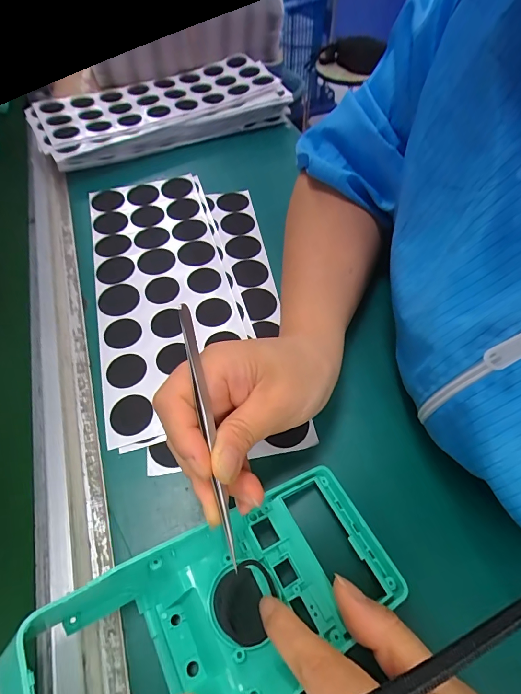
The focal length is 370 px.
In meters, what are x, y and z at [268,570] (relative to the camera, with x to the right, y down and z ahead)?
(0.004, 0.120, 0.198)

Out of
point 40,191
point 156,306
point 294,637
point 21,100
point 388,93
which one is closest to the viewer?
point 294,637

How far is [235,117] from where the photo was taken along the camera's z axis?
0.476 m

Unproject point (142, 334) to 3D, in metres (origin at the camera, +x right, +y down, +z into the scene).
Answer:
(-0.096, -0.010, 0.301)

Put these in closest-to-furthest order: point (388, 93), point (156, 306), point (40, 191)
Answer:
point (388, 93)
point (156, 306)
point (40, 191)

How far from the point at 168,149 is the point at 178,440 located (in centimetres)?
42.7

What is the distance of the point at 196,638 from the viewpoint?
18.7 centimetres

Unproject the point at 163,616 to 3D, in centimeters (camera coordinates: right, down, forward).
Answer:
(-5.0, 14.0, 19.1)

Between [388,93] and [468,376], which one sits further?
[388,93]

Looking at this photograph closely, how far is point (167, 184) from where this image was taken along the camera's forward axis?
0.420 metres

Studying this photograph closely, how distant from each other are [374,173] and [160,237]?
0.204 m

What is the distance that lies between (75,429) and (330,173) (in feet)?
0.867

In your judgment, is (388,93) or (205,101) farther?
(205,101)

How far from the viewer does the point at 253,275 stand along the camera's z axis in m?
0.341

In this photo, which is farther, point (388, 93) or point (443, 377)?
point (388, 93)

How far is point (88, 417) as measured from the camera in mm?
268

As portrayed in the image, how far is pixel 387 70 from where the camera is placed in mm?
257

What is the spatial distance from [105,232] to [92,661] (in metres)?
0.343

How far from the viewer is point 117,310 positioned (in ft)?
1.036

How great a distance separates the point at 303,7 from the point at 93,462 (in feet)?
5.455

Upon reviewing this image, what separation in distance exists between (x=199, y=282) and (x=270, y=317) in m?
0.073

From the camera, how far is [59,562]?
21.4cm

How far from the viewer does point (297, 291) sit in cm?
26.5
